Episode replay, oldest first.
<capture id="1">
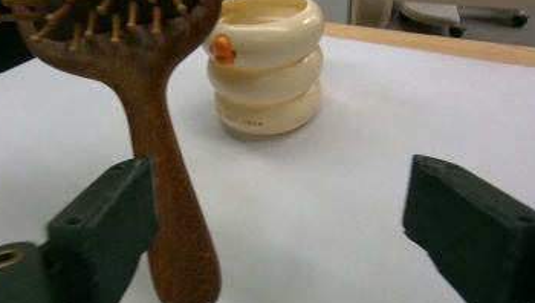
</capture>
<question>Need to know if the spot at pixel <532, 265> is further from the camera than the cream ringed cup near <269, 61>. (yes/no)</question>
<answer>No.</answer>
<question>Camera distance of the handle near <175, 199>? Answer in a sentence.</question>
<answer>The handle near <175, 199> appears at a camera distance of 5.7 inches.</answer>
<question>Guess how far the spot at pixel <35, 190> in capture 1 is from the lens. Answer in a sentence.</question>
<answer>The camera sees the spot at pixel <35, 190> in capture 1 at a depth of 10.7 inches.</answer>
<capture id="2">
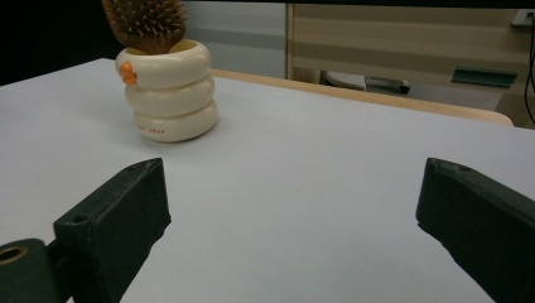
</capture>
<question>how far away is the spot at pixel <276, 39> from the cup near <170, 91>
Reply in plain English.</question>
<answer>Straight-line distance, the cup near <170, 91> to the spot at pixel <276, 39>: 51.8 inches.</answer>
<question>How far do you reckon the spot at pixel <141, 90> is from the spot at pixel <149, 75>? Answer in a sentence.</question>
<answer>The straight-line distance between the spot at pixel <141, 90> and the spot at pixel <149, 75> is 0.9 inches.</answer>
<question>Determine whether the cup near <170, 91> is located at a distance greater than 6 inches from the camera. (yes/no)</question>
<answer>Yes.</answer>
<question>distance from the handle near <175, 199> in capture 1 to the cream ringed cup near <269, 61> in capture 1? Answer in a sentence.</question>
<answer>A straight line from the handle near <175, 199> in capture 1 to the cream ringed cup near <269, 61> in capture 1 would be 5.7 inches long.</answer>
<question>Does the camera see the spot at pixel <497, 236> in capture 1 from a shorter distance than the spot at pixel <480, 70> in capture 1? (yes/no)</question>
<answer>Yes.</answer>
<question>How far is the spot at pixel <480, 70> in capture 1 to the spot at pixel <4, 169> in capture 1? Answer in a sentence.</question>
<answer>The spot at pixel <480, 70> in capture 1 and the spot at pixel <4, 169> in capture 1 are 18.9 inches apart.</answer>
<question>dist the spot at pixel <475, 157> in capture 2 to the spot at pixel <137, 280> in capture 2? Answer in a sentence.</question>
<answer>Measured in 3D, the distance from the spot at pixel <475, 157> in capture 2 to the spot at pixel <137, 280> in capture 2 is 12.9 inches.</answer>
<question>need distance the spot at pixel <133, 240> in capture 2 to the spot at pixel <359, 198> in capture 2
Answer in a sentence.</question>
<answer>Taking depth into account, the spot at pixel <133, 240> in capture 2 and the spot at pixel <359, 198> in capture 2 are 8.0 inches apart.</answer>
